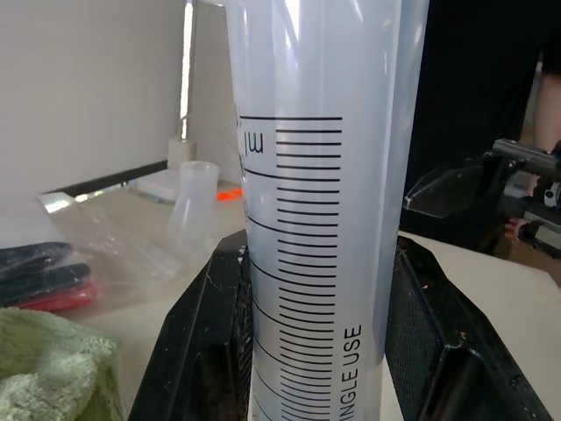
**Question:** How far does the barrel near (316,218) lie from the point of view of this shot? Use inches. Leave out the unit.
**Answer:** 2.6

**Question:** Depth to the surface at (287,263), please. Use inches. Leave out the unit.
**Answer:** 2.8

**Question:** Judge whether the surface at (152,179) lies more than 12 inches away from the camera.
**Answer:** Yes.

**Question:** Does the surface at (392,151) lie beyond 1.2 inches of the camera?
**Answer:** Yes.

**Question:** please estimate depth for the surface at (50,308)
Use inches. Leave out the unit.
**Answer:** 12.7

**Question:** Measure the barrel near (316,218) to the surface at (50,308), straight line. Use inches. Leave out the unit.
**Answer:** 13.8

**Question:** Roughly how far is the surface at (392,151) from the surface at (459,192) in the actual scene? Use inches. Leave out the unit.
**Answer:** 5.4

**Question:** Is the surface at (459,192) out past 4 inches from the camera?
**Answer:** Yes.

